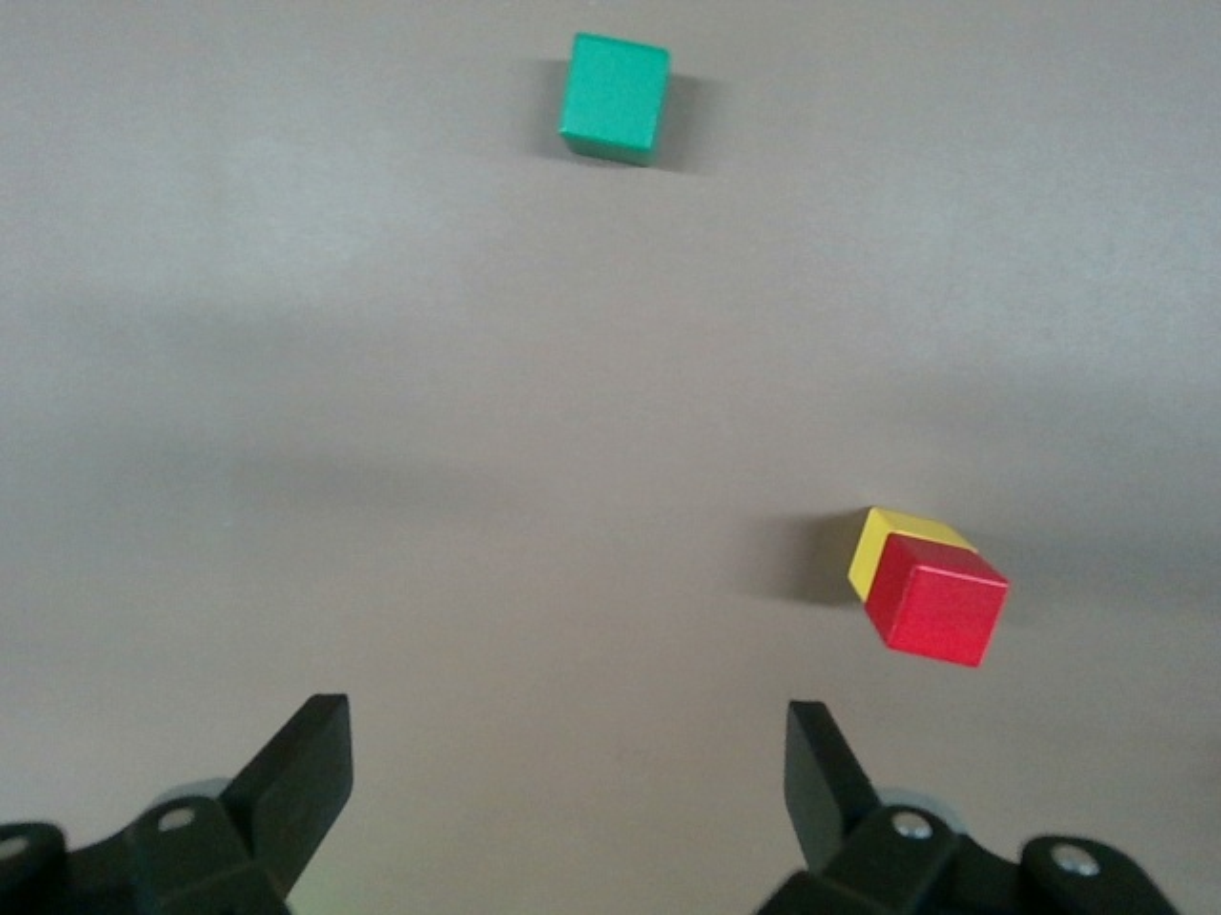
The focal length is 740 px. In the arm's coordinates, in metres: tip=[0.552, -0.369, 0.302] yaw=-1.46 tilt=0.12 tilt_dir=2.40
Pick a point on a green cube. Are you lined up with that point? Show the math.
Green cube: pixel (617, 77)
Spot straight below the gripper: (644, 482)
Offset right in the image ~ -0.008 m
Offset up in the image ~ 0.221 m
Image right, in the arm's axes = (cos(yaw), sin(yaw)) = (cos(-1.46), sin(-1.46)) = (0.111, -0.994)
Image up, in the arm's axes = (-sin(yaw), cos(yaw)) = (0.994, 0.111)
Move = offset right * image right + offset up * image up = -0.008 * (0.111, -0.994) + 0.221 * (0.994, 0.111) = (0.219, 0.032) m
Target = tip + move = (0.552, -0.369) + (0.219, 0.032) = (0.771, -0.337) m
Length of the move = sqrt(0.219**2 + 0.032**2) = 0.221 m
Lined up (within 0.02 m)? 0.221 >= 0.02, so no
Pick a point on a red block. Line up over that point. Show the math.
Red block: pixel (935, 601)
Spot straight below the gripper: (644, 482)
Offset right in the image ~ 0.151 m
Offset up in the image ~ -0.042 m
Image right, in the arm's axes = (cos(yaw), sin(yaw)) = (cos(-1.46), sin(-1.46)) = (0.111, -0.994)
Image up, in the arm's axes = (-sin(yaw), cos(yaw)) = (0.994, 0.111)
Move = offset right * image right + offset up * image up = 0.151 * (0.111, -0.994) + (-0.042) * (0.994, 0.111) = (-0.025, -0.155) m
Target = tip + move = (0.552, -0.369) + (-0.025, -0.155) = (0.527, -0.524) m
Length of the move = sqrt((-0.025)**2 + (-0.155)**2) = 0.157 m
Lined up to begin with (within 0.02 m)? 0.157 >= 0.02, so no
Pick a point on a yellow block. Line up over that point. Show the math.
Yellow block: pixel (884, 523)
Spot straight below the gripper: (644, 482)
Offset right in the image ~ 0.142 m
Offset up in the image ~ -0.019 m
Image right, in the arm's axes = (cos(yaw), sin(yaw)) = (cos(-1.46), sin(-1.46)) = (0.111, -0.994)
Image up, in the arm's axes = (-sin(yaw), cos(yaw)) = (0.994, 0.111)
Move = offset right * image right + offset up * image up = 0.142 * (0.111, -0.994) + (-0.019) * (0.994, 0.111) = (-0.003, -0.143) m
Target = tip + move = (0.552, -0.369) + (-0.003, -0.143) = (0.549, -0.512) m
Length of the move = sqrt((-0.003)**2 + (-0.143)**2) = 0.143 m
Lined up to begin with (within 0.02 m)? 0.143 >= 0.02, so no
